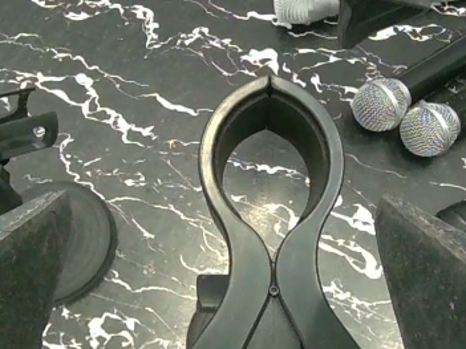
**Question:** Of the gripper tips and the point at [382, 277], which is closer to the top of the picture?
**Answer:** The gripper tips.

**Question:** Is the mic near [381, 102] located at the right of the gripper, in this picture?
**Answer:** Yes.

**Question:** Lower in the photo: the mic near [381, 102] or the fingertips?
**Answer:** The fingertips.

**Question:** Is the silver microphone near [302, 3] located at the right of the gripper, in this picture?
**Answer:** Yes.

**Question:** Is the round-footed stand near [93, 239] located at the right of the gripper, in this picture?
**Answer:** No.

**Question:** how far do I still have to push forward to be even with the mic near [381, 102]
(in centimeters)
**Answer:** 26.0 cm.

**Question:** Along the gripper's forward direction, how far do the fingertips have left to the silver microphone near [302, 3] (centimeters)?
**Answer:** 38.8 cm.

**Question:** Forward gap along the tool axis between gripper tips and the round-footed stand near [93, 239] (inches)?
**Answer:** 5.9 in.

